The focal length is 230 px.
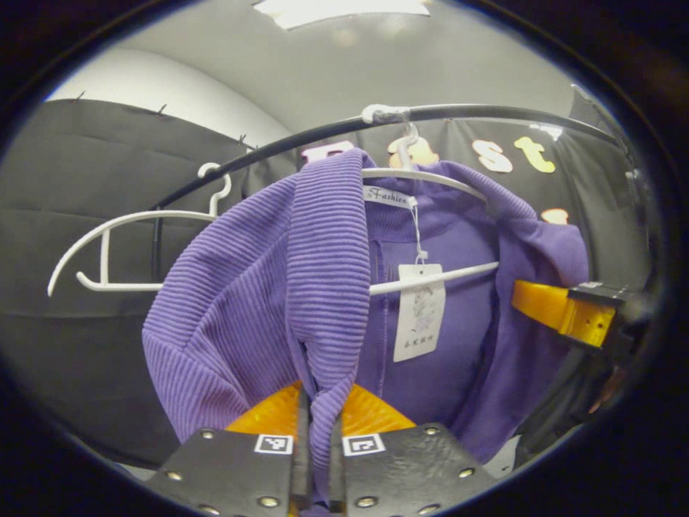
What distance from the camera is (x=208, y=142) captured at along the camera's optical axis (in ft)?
3.656

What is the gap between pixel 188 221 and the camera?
927 millimetres

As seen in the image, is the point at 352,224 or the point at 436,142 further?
the point at 436,142

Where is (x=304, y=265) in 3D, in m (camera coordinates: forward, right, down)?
(0.103, -0.018, 0.004)

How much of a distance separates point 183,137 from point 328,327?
1527mm

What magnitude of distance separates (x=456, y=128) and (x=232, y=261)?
1.471 metres

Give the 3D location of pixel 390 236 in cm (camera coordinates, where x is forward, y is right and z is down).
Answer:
(18.5, 3.8, -2.0)

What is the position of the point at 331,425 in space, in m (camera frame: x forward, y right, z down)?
(0.074, -0.002, 0.081)

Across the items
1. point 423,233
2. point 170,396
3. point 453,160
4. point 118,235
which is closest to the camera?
point 170,396

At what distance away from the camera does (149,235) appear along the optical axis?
2.379 ft

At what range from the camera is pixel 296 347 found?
0.338 ft

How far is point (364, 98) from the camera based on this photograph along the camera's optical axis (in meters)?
1.859

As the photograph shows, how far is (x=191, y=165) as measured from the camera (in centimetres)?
98.6

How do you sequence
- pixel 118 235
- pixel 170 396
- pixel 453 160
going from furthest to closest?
pixel 453 160 → pixel 118 235 → pixel 170 396

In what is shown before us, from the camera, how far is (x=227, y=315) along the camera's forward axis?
0.111 meters

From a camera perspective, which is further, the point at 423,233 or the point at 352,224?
the point at 423,233

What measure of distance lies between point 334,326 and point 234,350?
0.213 feet

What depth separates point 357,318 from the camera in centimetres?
9.6

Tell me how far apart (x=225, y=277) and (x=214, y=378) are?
6.4cm

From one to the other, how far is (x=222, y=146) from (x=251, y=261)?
62.75 inches

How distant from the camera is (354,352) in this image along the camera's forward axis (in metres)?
0.095

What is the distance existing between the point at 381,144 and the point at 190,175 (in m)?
1.092

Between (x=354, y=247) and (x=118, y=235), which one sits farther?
(x=118, y=235)
